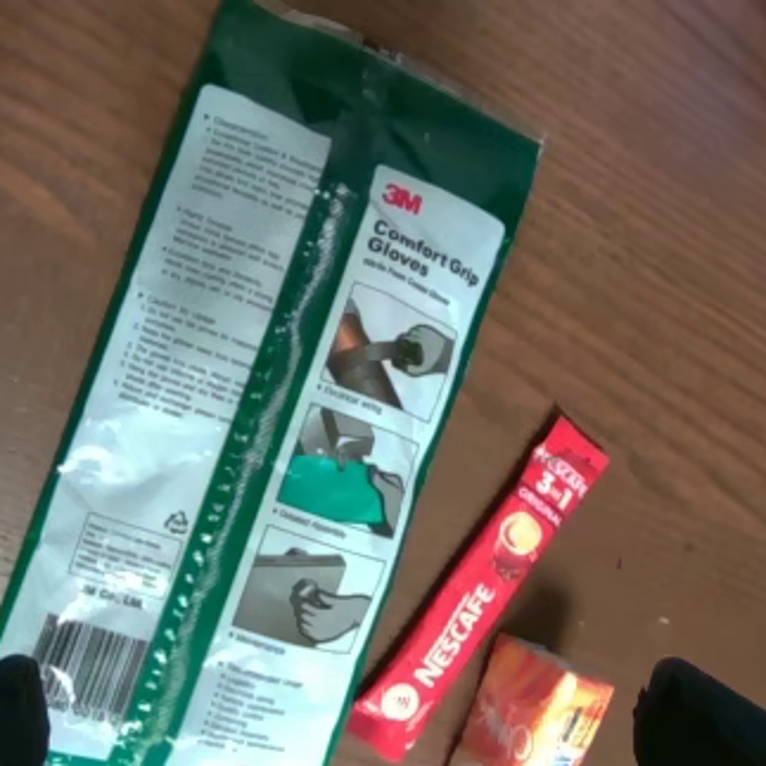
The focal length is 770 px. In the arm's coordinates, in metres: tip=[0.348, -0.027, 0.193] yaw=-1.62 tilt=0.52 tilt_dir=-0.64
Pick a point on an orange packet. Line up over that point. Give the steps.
Orange packet: at (537, 710)
Going straight down, the gripper lands at: (170, 505)
Offset right in the picture ≈ 0.130 m
Offset up in the picture ≈ -0.076 m
Picture right, in the arm's axes = (cos(yaw), sin(yaw)) = (cos(-1.62), sin(-1.62)) = (-0.049, -0.999)
Picture up, in the arm's axes = (-sin(yaw), cos(yaw)) = (0.999, -0.049)
Move = offset right × picture right + offset up × picture up = 0.130 × (-0.049, -0.999) + (-0.076) × (0.999, -0.049) = (-0.082, -0.126) m
New position = tip + move = (0.348, -0.027) + (-0.082, -0.126) = (0.266, -0.153) m
Distance to move = √((-0.082)² + (-0.126)²) = 0.150 m
Lined up already (within 0.02 m)? 0.150 ≥ 0.02, so no
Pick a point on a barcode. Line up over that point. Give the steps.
Barcode: at (88, 660)
Going straight down, the gripper lands at: (170, 505)
Offset right in the picture ≈ -0.028 m
Offset up in the picture ≈ -0.053 m
Picture right, in the arm's axes = (cos(yaw), sin(yaw)) = (cos(-1.62), sin(-1.62)) = (-0.049, -0.999)
Picture up, in the arm's axes = (-sin(yaw), cos(yaw)) = (0.999, -0.049)
Move = offset right × picture right + offset up × picture up = -0.028 × (-0.049, -0.999) + (-0.053) × (0.999, -0.049) = (-0.052, 0.031) m
New position = tip + move = (0.348, -0.027) + (-0.052, 0.031) = (0.296, 0.004) m
Distance to move = √((-0.052)² + 0.031²) = 0.061 m
Lined up already (within 0.02 m)? 0.061 ≥ 0.02, so no
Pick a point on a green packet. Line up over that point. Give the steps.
Green packet: at (333, 212)
Going straight down, the gripper lands at: (170, 505)
Offset right in the picture ≈ 0.058 m
Offset up in the picture ≈ 0.107 m
Picture right, in the arm's axes = (cos(yaw), sin(yaw)) = (cos(-1.62), sin(-1.62)) = (-0.049, -0.999)
Picture up, in the arm's axes = (-sin(yaw), cos(yaw)) = (0.999, -0.049)
Move = offset right × picture right + offset up × picture up = 0.058 × (-0.049, -0.999) + 0.107 × (0.999, -0.049) = (0.104, -0.063) m
New position = tip + move = (0.348, -0.027) + (0.104, -0.063) = (0.452, -0.090) m
Distance to move = √(0.104² + (-0.063)²) = 0.122 m
Lined up already (within 0.02 m)? 0.122 ≥ 0.02, so no
